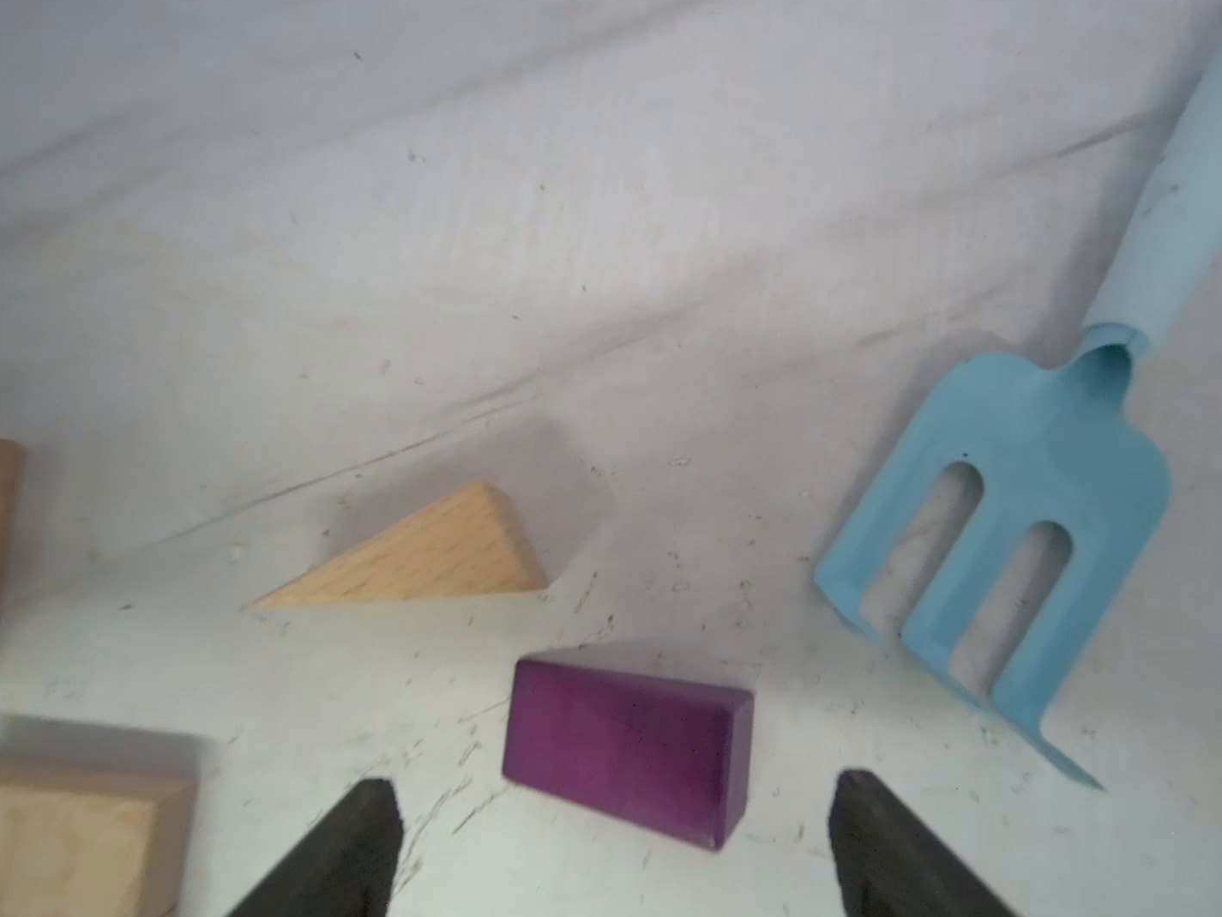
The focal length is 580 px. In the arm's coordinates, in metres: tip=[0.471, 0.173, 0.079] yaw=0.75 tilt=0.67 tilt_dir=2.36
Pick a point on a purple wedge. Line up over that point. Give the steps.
Purple wedge: at (623, 760)
Going straight down, the gripper lands at: (617, 746)
Error right in the picture: about 0.002 m
Error up in the picture: about -0.003 m
Picture right, in the arm's axes = (cos(yaw), sin(yaw)) = (cos(0.75), sin(0.75)) = (0.732, 0.682)
Picture up, in the arm's axes = (-sin(yaw), cos(yaw)) = (-0.682, 0.732)
Move = error right * picture right + error up * picture up = 0.002 * (0.732, 0.682) + (-0.003) * (-0.682, 0.732) = (0.004, -0.001) m
Target = tip + move = (0.471, 0.173) + (0.004, -0.001) = (0.475, 0.172) m
Distance to move = sqrt(0.004^2 + (-0.001)^2) = 0.004 m
Already lined up (within 0.02 m)? 0.004 < 0.02, so yes
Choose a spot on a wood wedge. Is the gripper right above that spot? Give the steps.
Wood wedge: at (418, 555)
Going straight down, the gripper lands at: (617, 746)
Error right in the picture: about -0.052 m
Error up in the picture: about 0.043 m
Picture right, in the arm's axes = (cos(yaw), sin(yaw)) = (cos(0.75), sin(0.75)) = (0.732, 0.682)
Picture up, in the arm's axes = (-sin(yaw), cos(yaw)) = (-0.682, 0.732)
Move = error right * picture right + error up * picture up = -0.052 * (0.732, 0.682) + 0.043 * (-0.682, 0.732) = (-0.067, -0.004) m
Target = tip + move = (0.471, 0.173) + (-0.067, -0.004) = (0.404, 0.169) m
Distance to move = sqrt((-0.067)^2 + (-0.004)^2) = 0.067 m
Lined up (within 0.02 m)? 0.067 >= 0.02, so no
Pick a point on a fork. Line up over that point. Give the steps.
Fork: at (996, 528)
Going straight down, the gripper lands at: (617, 746)
Error right in the picture: about 0.100 m
Error up in the picture: about 0.052 m
Picture right, in the arm's axes = (cos(yaw), sin(yaw)) = (cos(0.75), sin(0.75)) = (0.732, 0.682)
Picture up, in the arm's axes = (-sin(yaw), cos(yaw)) = (-0.682, 0.732)
Move = error right * picture right + error up * picture up = 0.100 * (0.732, 0.682) + 0.052 * (-0.682, 0.732) = (0.038, 0.106) m
Target = tip + move = (0.471, 0.173) + (0.038, 0.106) = (0.509, 0.279) m
Distance to move = sqrt(0.038^2 + 0.106^2) = 0.113 m
Already lined up (within 0.02 m)? 0.113 >= 0.02, so no
